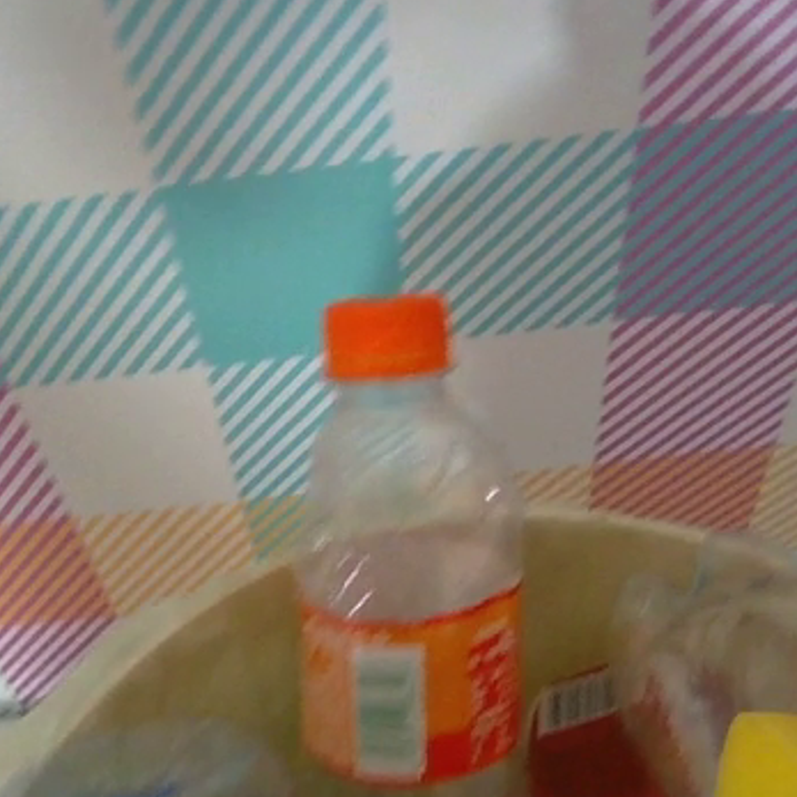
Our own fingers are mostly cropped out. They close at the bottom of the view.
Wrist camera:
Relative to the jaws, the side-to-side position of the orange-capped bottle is 0.7 in to the right.
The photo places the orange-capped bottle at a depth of 8.0 in.
